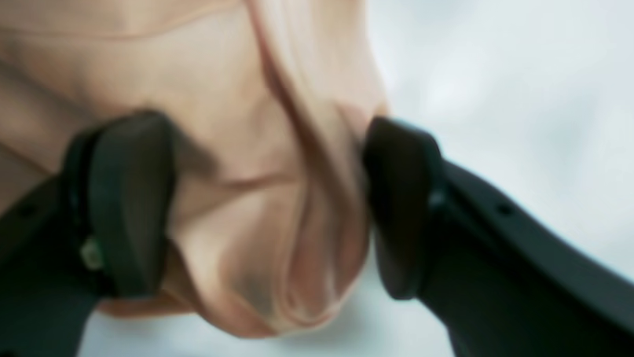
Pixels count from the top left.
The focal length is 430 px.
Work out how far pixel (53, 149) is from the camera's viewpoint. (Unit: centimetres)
10.4 cm
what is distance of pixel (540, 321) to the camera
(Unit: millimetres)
65 mm
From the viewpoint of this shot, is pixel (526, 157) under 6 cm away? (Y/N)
N
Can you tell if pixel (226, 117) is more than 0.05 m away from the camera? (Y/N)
Y
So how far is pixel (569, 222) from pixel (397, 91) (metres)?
0.065 m
